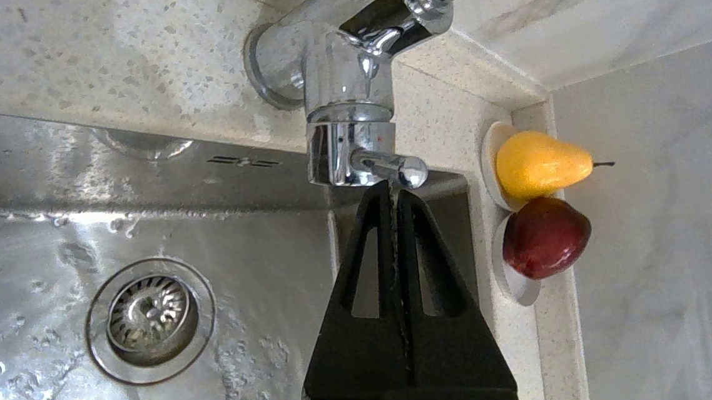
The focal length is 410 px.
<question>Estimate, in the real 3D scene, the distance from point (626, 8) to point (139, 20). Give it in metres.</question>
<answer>0.361 m</answer>
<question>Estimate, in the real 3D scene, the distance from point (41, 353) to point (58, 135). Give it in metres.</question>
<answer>0.238 m</answer>
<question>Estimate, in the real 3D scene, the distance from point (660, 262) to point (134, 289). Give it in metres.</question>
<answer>0.549 m</answer>
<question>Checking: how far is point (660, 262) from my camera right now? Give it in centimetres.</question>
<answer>43.9 cm</answer>
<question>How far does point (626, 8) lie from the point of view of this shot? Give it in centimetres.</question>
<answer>33.7 cm</answer>
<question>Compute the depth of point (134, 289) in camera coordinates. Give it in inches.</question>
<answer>15.3 in</answer>
